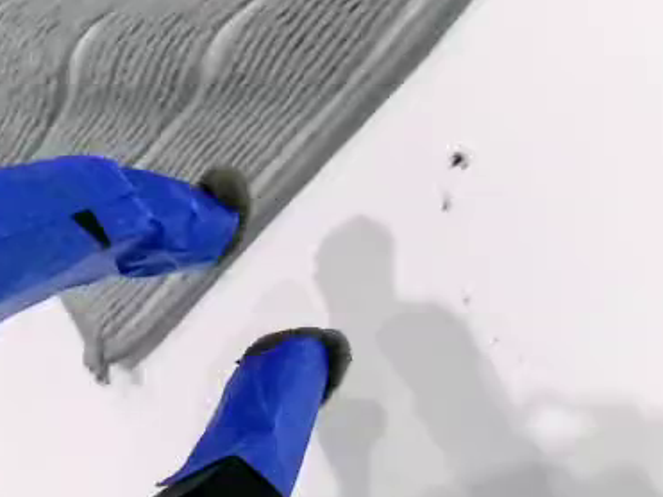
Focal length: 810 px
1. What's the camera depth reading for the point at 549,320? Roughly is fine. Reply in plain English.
Roughly 16 centimeters.
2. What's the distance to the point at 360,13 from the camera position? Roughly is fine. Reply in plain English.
Approximately 17 centimeters.
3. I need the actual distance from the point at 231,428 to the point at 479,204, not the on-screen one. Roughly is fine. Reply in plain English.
Close to 8 centimeters.
